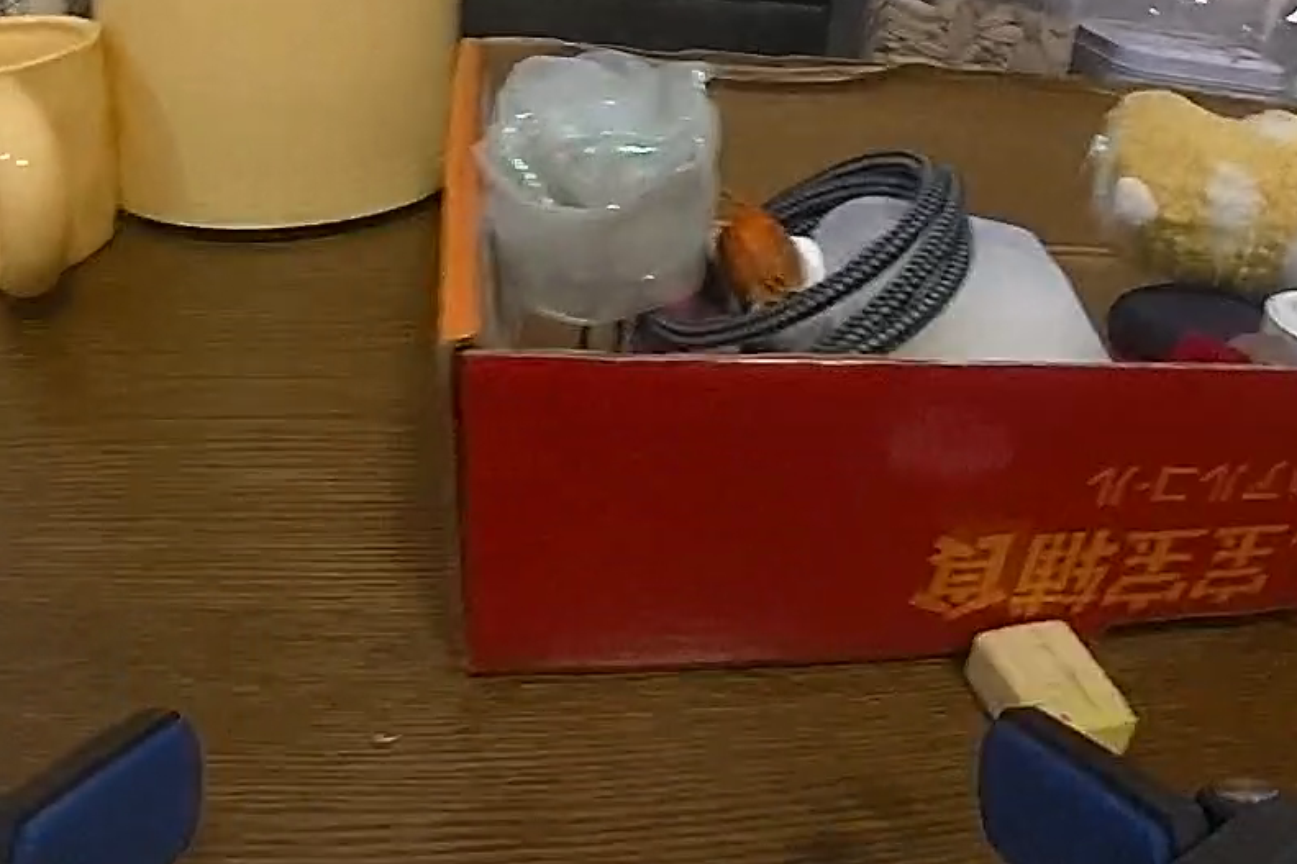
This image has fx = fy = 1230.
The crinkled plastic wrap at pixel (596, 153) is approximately 2.0 inches in width.
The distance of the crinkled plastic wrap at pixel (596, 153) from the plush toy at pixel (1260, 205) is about 8.1 inches.
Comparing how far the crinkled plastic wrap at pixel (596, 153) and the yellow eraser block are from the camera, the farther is the crinkled plastic wrap.
